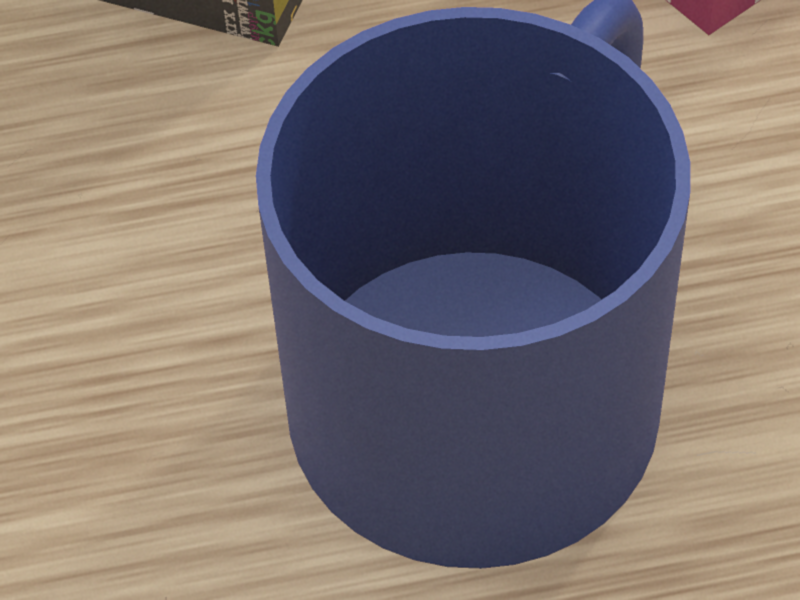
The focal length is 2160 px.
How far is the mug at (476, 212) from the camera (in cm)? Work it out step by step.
Real size: about 12.6 cm
Edges: (454, 8), (516, 564)
Size in pixels = sqrt((516 - 454)^2 + (564 - 8)^2) = 559 px
Distance = focal length * real size / size in pixels = 2160 * 12.6 / 559 = 48.7 cm
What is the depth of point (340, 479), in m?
0.482
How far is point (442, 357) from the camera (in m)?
0.420
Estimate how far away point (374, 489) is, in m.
0.474
